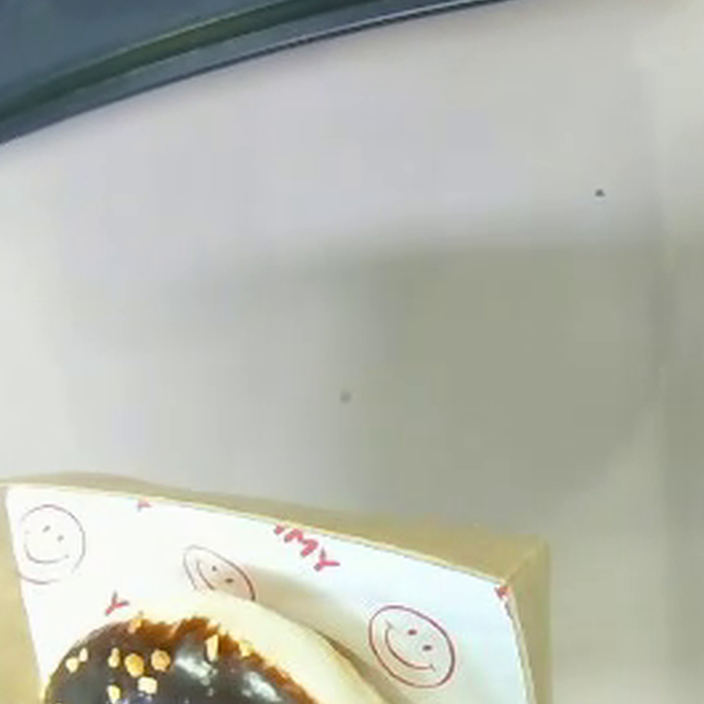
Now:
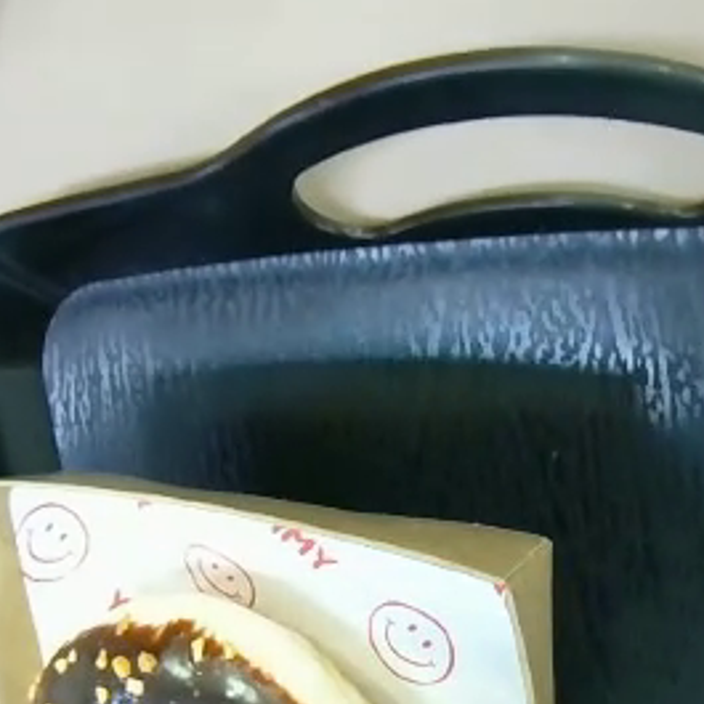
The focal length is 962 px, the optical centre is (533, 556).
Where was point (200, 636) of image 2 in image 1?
moved
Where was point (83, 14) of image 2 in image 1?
out of view
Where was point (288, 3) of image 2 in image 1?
out of view
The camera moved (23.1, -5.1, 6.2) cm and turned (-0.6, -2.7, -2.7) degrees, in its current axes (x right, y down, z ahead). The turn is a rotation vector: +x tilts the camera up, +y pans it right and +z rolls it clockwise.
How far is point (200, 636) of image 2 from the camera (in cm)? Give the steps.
Match in image 1: it moved, so can't triangulate
Depth by eye ≈ 14.7 cm
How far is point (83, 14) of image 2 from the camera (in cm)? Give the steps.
Match in image 1: out of view, so can't triangulate
Depth by eye ≈ 18.5 cm
